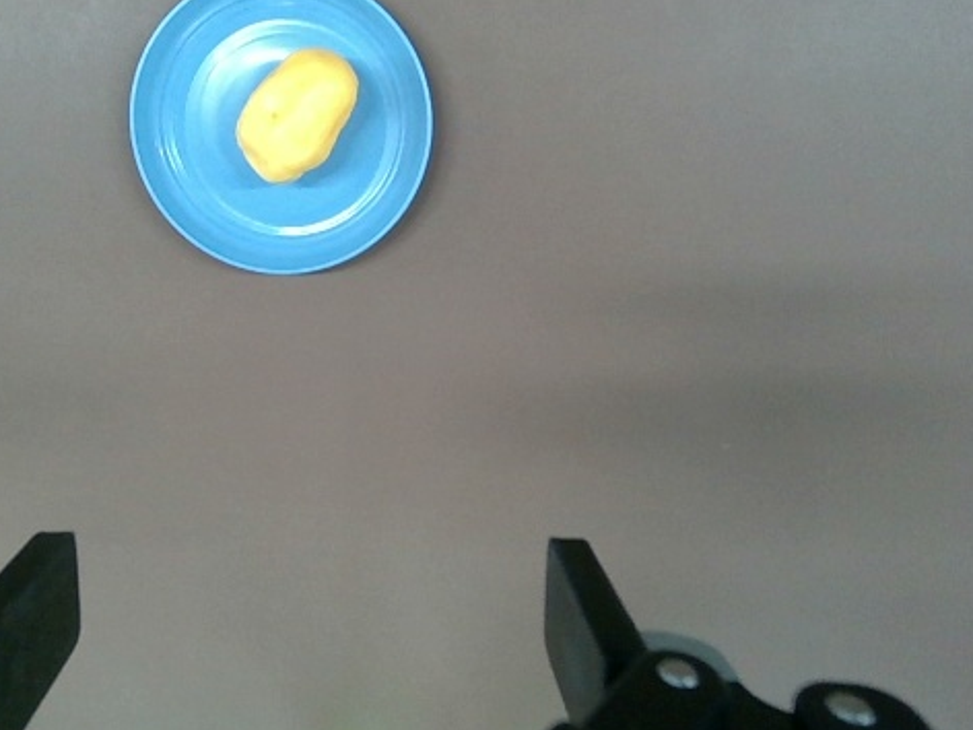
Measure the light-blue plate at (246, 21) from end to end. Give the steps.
Physical size ≈ 20.0 cm
Edge pixels: (172, 11), (389, 228)
Size in the image = √((389 − 172)² + (228 − 11)²) = 307 px
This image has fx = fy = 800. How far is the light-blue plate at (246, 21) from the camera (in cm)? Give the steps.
Depth = focal length × physical size ÷ size in the image = 800 × 20.0 ÷ 307 = 52.1 cm
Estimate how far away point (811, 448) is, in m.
0.574
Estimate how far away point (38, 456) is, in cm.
60.6
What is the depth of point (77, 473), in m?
0.607
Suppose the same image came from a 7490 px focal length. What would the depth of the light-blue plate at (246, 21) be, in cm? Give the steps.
Depth = focal length × physical size ÷ size in the image = 7490 × 20.0 ÷ 307 = 487.9 cm
